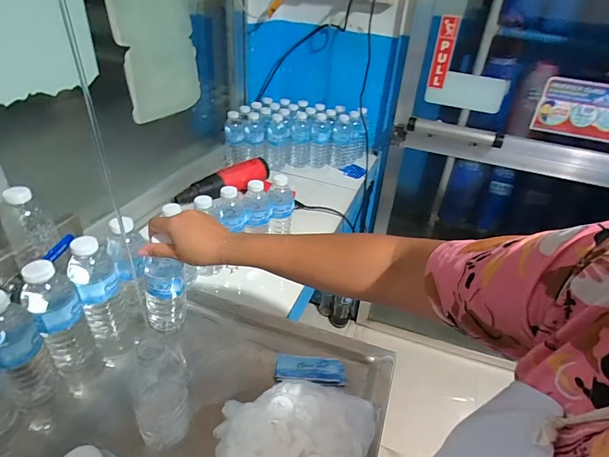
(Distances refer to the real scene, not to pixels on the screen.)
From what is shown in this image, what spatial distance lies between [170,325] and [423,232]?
2.132 m

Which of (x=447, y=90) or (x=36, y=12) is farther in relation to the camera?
(x=447, y=90)

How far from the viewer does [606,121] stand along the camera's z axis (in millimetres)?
1035

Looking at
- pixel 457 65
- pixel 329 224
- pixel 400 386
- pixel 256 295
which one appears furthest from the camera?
pixel 457 65

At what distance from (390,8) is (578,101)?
0.602 meters

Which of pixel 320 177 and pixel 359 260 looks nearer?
pixel 359 260

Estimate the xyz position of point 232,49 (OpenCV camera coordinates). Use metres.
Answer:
(-0.216, -0.546, 1.168)

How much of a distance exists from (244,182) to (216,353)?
0.539m

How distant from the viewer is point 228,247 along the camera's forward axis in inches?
19.09

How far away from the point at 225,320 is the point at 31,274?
0.281 metres

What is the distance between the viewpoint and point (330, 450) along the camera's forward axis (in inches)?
16.34

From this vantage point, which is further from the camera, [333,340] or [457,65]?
[457,65]

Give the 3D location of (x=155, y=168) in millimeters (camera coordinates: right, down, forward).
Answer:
(-419, -169, 1097)

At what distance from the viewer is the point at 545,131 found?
109.7 centimetres

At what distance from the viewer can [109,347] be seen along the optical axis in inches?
23.89

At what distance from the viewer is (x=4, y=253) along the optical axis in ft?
1.976

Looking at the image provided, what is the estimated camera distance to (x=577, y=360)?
0.751 feet

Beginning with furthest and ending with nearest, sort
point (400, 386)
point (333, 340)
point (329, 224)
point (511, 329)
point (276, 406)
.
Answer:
point (400, 386) → point (329, 224) → point (333, 340) → point (276, 406) → point (511, 329)

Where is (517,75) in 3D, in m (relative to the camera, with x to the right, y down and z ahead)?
(1.042, -0.747, 1.771)

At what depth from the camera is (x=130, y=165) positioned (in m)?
1.052

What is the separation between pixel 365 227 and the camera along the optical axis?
1.529m

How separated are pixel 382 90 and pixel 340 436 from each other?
1.109 metres

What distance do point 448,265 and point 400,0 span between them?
1004 millimetres
